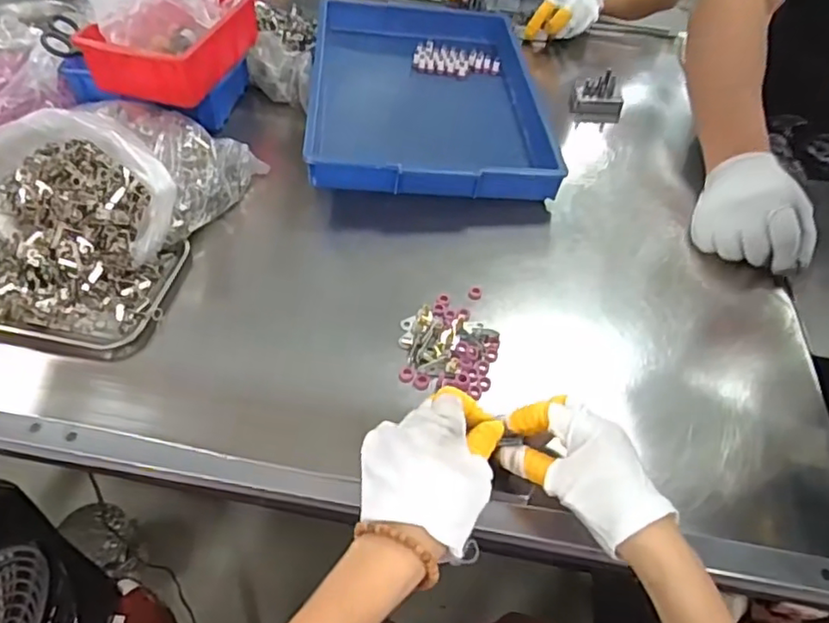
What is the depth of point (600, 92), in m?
0.82
